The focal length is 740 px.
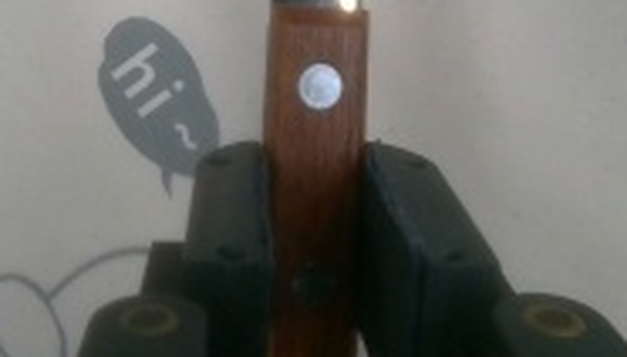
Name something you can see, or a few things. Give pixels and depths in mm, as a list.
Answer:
- wooden handle (315,129): 90 mm

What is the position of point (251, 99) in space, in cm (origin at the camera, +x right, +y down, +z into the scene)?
(-1.2, -1.5, 13.6)

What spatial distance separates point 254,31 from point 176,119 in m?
0.02

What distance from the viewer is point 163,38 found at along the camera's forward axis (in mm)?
135

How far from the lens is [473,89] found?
13.6cm

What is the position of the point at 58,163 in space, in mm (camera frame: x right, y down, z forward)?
(-49, -3, 136)

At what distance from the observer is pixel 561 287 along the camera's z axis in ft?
0.45

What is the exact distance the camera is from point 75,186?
13.6 centimetres

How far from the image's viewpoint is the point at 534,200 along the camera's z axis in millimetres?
137

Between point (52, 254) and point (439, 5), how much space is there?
8.6cm

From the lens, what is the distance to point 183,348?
64 mm

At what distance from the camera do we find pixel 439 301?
73 millimetres

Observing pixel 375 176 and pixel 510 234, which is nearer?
pixel 375 176

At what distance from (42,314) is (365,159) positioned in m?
0.08

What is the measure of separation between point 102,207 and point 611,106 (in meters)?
0.10

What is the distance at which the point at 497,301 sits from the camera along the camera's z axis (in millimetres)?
73

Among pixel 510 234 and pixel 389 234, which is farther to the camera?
pixel 510 234
